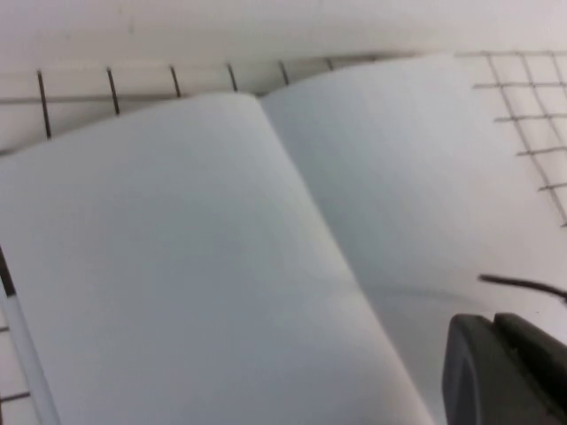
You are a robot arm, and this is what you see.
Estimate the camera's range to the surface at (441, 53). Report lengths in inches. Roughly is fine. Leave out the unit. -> 22
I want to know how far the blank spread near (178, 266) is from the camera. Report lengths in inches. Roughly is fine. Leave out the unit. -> 15
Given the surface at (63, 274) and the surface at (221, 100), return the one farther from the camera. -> surface at (221, 100)
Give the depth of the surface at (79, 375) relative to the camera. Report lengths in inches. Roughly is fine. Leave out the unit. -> 14
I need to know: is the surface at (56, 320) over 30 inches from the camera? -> nope
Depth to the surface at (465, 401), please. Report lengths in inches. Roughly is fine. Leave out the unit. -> 4
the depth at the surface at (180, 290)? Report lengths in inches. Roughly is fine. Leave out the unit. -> 15
